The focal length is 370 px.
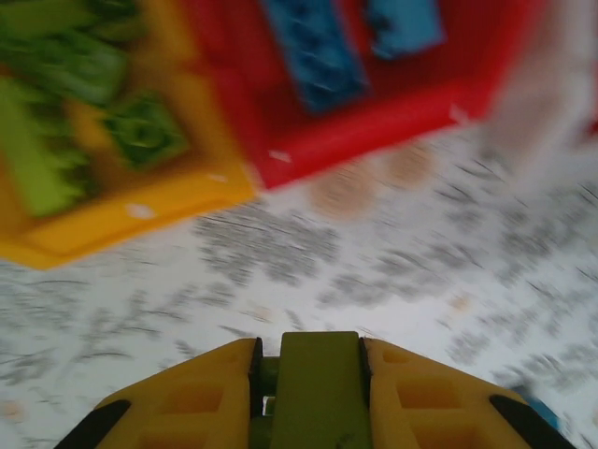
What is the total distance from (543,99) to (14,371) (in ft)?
1.067

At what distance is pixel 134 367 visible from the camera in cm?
23.2

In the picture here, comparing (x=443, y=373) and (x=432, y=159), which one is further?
(x=432, y=159)

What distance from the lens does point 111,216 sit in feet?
0.549

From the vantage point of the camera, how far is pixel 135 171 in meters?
0.186

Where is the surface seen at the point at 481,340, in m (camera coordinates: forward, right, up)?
(0.243, 0.121, -0.078)

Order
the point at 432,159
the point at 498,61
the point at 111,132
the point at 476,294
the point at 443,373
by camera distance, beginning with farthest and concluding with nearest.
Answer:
the point at 476,294 > the point at 432,159 > the point at 111,132 > the point at 498,61 > the point at 443,373

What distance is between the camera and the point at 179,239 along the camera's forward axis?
0.216 metres

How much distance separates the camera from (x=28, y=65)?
6.88 inches

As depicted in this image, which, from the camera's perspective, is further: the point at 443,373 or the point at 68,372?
the point at 68,372

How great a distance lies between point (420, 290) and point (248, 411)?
0.622 ft

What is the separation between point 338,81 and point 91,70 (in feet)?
0.409

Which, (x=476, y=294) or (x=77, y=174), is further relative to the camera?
(x=476, y=294)

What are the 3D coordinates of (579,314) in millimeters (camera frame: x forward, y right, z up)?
(243, 188, -61)

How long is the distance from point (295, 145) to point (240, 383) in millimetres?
115

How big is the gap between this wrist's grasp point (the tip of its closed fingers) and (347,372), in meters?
0.018

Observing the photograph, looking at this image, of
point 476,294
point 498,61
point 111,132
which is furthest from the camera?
point 476,294

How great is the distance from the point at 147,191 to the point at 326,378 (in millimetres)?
126

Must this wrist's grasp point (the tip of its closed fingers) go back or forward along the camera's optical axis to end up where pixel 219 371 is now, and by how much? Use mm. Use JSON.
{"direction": "back", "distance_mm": 21}

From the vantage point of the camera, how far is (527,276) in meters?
0.235

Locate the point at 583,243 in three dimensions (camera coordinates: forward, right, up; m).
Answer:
(0.233, 0.182, -0.012)

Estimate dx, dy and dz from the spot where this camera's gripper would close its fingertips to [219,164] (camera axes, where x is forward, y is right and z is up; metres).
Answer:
(0.064, -0.038, 0.061)

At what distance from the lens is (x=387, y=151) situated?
212 mm

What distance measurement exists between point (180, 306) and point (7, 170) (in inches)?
4.45

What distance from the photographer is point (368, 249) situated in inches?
8.83

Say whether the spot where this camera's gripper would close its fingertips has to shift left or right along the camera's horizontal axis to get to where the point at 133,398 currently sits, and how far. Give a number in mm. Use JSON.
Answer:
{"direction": "left", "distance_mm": 32}

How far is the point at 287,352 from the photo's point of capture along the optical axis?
0.084m
